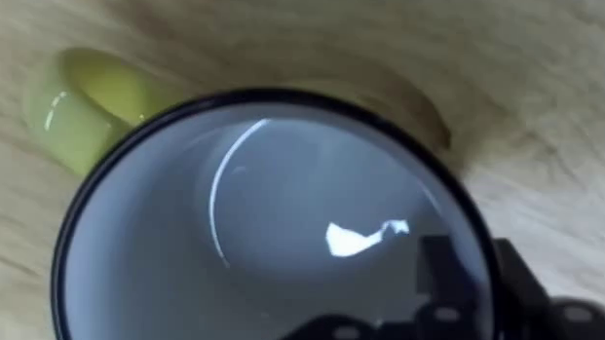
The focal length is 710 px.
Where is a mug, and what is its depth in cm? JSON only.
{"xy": [299, 187], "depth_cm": 20.9}
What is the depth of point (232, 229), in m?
0.213
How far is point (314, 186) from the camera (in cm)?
20.8
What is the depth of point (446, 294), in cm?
13.6
